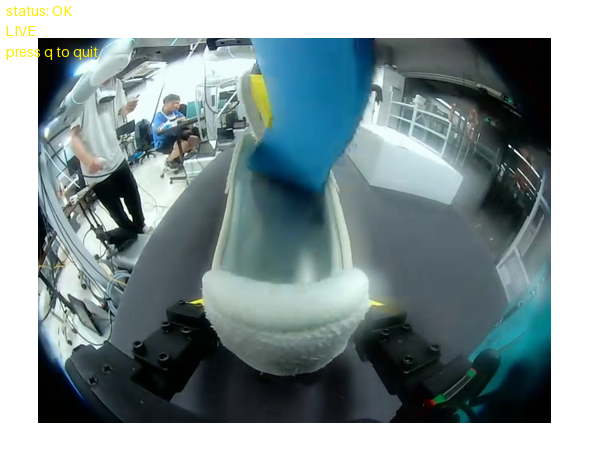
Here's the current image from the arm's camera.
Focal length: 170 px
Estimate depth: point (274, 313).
4.9 cm
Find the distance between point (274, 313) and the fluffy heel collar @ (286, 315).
0.4 cm
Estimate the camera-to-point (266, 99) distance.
8.0 cm
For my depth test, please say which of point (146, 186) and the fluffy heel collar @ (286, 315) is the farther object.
point (146, 186)
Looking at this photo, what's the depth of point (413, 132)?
260.0 cm
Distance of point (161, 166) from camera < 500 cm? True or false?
true
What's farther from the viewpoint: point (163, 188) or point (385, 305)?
point (163, 188)
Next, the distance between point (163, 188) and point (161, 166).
110.6 cm
